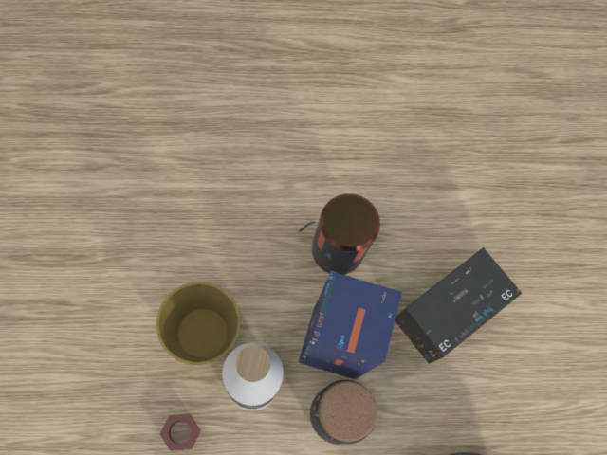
Prompt: What's the camera depth reading for the can located at column 344, row 233? Measure in inches. Answer in JSON.
Response: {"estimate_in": 30.8}

Prompt: Between the nut located at column 169, row 426 and the bottle located at column 252, row 375, which is at greater depth? Answer in JSON.
Response: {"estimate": "nut"}

Prompt: What distance is there between the nut located at column 169, row 426 and the cup located at column 198, row 323? Measure in inches. Answer in JSON.
Response: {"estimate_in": 4.8}

Prompt: Compute the depth of the point at column 457, row 330 in camera coordinates. Measure in inches. Answer in JSON.
Response: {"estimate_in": 32.0}

